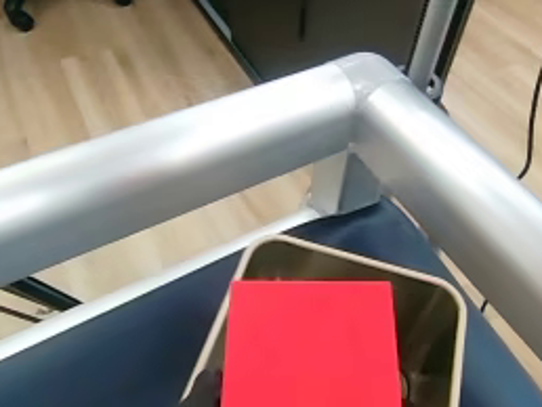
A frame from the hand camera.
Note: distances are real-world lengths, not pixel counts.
<question>From the point at (118,399), how far is the point at (188,355)?</question>
<answer>About 3.3 centimeters</answer>
<question>From the point at (219,286), how far is the point at (379,223)?</question>
<answer>About 9.1 centimeters</answer>
<question>From the point at (204,277), how far is the point at (17,347)?</question>
<answer>About 8.5 centimeters</answer>
